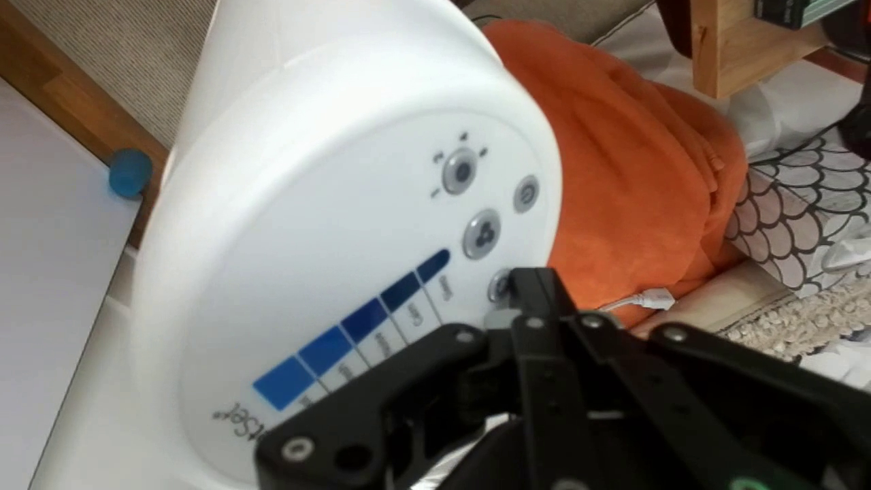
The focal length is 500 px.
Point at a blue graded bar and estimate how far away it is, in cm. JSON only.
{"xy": [288, 380], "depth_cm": 12.7}
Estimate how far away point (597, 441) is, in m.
0.088
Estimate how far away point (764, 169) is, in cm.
55.4
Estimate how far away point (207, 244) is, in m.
0.103
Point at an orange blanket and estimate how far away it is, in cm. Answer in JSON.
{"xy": [651, 148], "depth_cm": 50.3}
